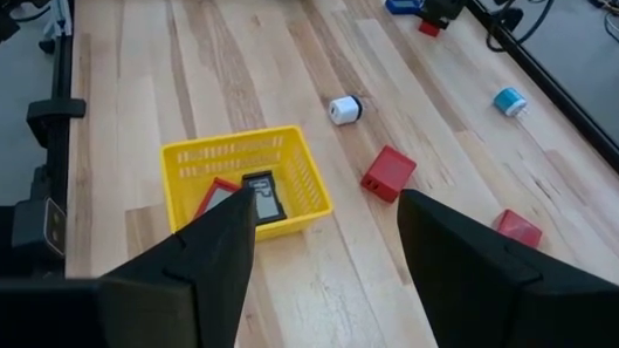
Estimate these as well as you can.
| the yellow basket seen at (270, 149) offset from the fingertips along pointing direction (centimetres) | 31 |
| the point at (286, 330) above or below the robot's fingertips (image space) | below |
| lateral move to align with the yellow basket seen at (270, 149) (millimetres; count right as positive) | -38 |
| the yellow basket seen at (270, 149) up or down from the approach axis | down |
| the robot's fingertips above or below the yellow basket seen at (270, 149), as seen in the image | below |
